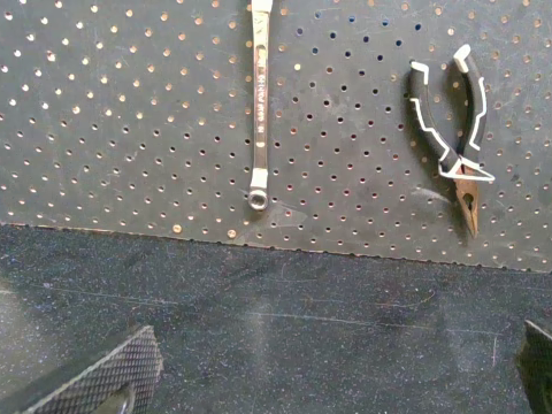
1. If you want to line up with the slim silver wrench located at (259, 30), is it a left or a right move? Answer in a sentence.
In this image, the slim silver wrench located at (259, 30) sits on the gripper's left.
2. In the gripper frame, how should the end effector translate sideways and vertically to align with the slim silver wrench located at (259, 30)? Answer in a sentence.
The in-plane displacement from the gripper axis to the slim silver wrench located at (259, 30) amounts to 2.6 inches to the left and 2.7 inches up.
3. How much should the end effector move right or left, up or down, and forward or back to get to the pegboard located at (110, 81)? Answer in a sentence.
Seen from the gripper's frame, the fingertips reach the pegboard located at (110, 81) by moving 7.5 inches to the left, 1.3 inches up and 9.0 inches forward.
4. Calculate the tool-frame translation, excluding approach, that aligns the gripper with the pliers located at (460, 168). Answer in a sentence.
To center the pliers located at (460, 168) on the tool axis, the gripper moves 3.7 inches to the right and 1.4 inches down.
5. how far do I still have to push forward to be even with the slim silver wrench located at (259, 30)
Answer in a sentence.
In the pointing direction, the distance still to close between the jaws and the slim silver wrench located at (259, 30) is 8.9 inches.
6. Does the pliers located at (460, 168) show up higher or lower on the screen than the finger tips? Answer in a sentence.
The pliers located at (460, 168) is higher in the picture.
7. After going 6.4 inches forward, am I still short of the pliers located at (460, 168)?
yes
